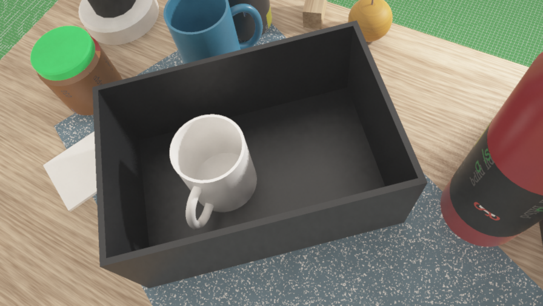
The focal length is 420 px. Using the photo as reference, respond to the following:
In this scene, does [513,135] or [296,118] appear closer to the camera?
[513,135]

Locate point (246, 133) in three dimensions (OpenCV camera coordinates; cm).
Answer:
(-3.3, -2.6, 55.5)

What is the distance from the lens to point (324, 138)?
0.540 metres

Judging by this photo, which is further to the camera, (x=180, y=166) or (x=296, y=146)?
(x=296, y=146)

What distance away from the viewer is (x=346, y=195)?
50.3 cm

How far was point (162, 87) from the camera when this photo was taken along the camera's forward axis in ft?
1.586

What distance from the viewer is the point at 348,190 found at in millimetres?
505

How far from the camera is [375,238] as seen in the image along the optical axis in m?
0.480

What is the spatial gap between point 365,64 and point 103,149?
0.289 metres

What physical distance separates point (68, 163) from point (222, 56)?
0.864 ft

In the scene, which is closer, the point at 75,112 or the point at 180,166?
the point at 180,166

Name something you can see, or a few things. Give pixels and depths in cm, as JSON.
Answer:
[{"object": "tile", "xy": [74, 172], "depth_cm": 55.4}, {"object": "jar", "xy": [73, 66], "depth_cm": 51.4}, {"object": "mug", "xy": [211, 159], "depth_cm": 53.9}]

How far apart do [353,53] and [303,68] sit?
6.0 centimetres

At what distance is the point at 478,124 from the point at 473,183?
172 millimetres

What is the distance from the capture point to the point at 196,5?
55.2 centimetres

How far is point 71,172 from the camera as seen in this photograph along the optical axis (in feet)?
1.818

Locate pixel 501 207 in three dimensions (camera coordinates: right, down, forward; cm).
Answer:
(20.1, 4.7, 37.1)

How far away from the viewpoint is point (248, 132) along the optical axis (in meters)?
0.555
